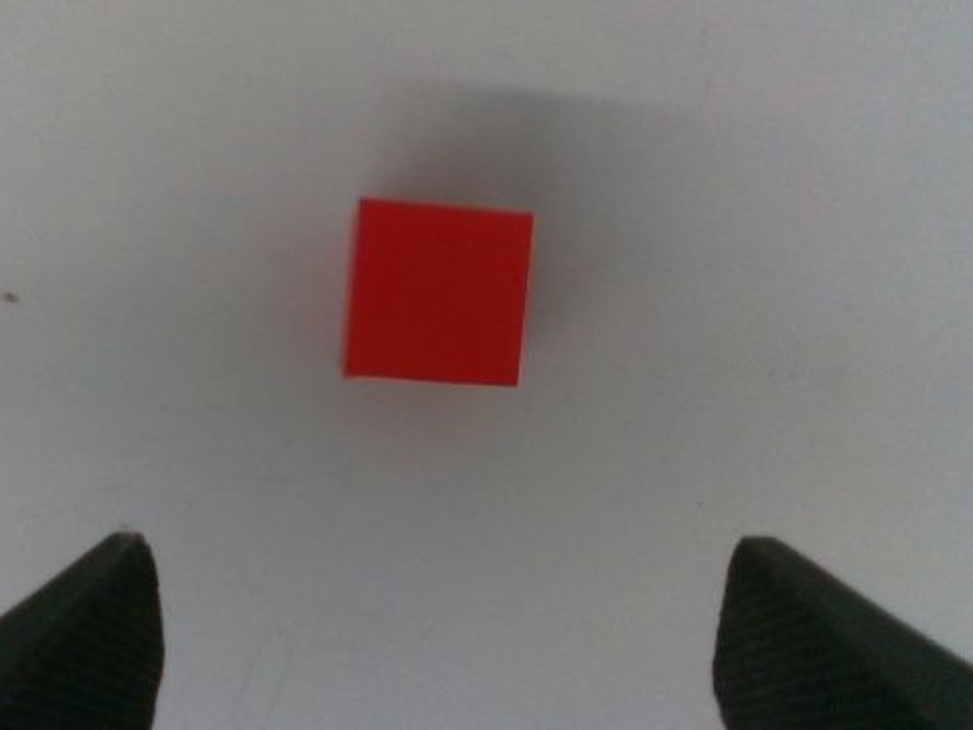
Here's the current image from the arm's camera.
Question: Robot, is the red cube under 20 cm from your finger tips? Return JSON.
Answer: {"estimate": true}

